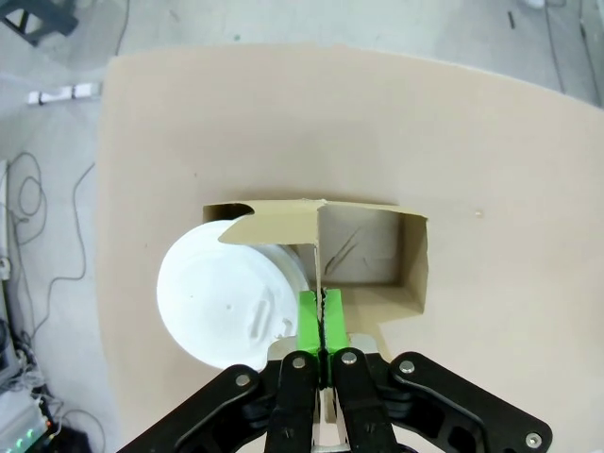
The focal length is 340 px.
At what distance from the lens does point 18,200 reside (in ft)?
4.283

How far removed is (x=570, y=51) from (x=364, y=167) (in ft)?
5.219

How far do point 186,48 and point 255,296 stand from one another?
292 millimetres

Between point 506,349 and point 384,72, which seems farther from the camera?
point 506,349

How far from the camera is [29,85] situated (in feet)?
4.116

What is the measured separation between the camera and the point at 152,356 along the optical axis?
38.7 centimetres

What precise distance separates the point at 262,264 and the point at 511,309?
0.310m

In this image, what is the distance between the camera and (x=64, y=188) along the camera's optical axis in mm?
1284

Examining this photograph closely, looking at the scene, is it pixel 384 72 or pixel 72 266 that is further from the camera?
pixel 72 266

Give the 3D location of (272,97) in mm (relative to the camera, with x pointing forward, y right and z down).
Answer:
(345, -31, -142)

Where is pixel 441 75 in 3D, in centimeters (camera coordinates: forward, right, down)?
(33.1, 15.4, -17.3)

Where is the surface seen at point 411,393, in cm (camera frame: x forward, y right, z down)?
(9.1, 3.3, 4.8)

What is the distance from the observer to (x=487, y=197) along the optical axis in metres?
0.345

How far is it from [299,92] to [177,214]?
18.8 centimetres

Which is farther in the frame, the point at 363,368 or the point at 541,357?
the point at 541,357

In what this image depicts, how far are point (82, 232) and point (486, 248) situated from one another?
1.509 m

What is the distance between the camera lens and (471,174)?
343 millimetres

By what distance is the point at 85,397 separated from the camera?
138.2 cm

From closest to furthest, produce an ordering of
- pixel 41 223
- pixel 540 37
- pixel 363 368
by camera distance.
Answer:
pixel 363 368
pixel 540 37
pixel 41 223

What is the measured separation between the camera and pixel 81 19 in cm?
121.4

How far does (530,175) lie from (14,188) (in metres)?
1.997

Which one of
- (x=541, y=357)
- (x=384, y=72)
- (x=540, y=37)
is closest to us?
(x=384, y=72)

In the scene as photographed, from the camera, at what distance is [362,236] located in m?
0.357
